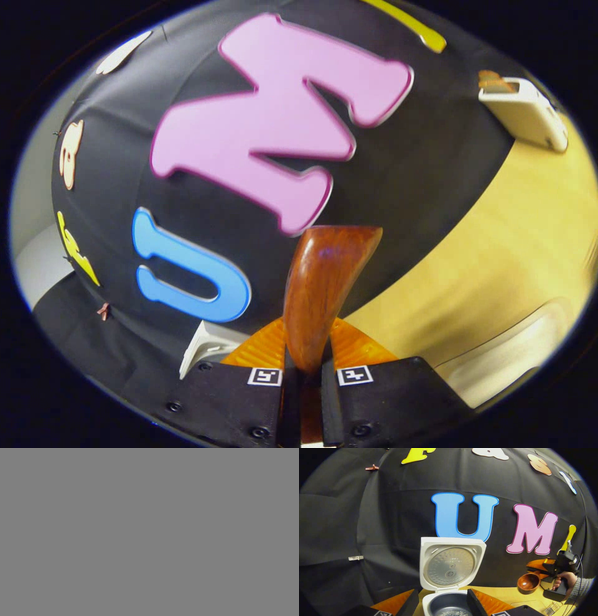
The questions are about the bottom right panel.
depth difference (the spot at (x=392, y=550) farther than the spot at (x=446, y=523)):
0.088 m
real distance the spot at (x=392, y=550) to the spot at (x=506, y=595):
0.828 m
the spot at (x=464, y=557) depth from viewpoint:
0.375 m
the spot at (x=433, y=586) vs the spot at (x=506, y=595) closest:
the spot at (x=433, y=586)
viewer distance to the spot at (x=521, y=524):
0.460 m
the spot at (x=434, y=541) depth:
0.312 m
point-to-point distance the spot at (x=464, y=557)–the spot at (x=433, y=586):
0.188 m
